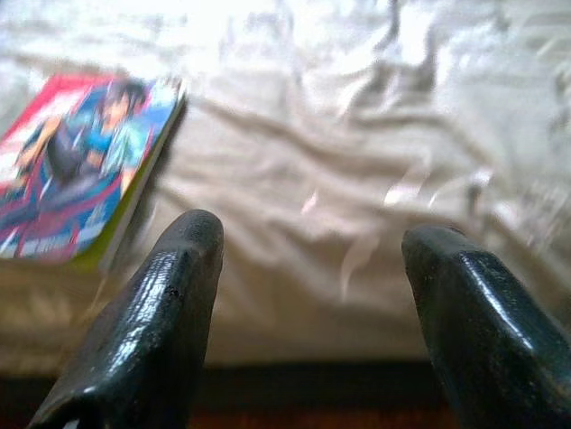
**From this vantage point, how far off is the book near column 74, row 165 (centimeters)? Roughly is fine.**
roughly 31 centimeters

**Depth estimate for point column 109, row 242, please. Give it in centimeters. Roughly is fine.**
roughly 27 centimeters

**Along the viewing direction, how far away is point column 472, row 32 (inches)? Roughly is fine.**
roughly 18 inches

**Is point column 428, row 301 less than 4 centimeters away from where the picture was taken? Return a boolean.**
false

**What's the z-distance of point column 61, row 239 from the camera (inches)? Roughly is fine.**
roughly 10 inches

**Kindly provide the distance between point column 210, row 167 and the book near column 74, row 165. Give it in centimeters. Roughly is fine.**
roughly 11 centimeters

